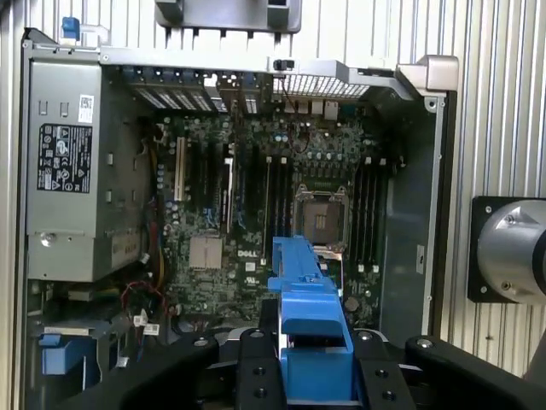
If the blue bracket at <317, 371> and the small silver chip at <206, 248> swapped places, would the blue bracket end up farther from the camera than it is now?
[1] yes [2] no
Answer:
[1] yes
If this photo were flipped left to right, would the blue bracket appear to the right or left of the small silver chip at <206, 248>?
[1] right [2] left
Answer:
[2] left
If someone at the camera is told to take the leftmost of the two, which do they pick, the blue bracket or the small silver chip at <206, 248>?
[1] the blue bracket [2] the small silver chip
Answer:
[2] the small silver chip
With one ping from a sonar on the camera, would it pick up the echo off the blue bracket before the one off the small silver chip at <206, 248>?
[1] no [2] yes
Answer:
[2] yes
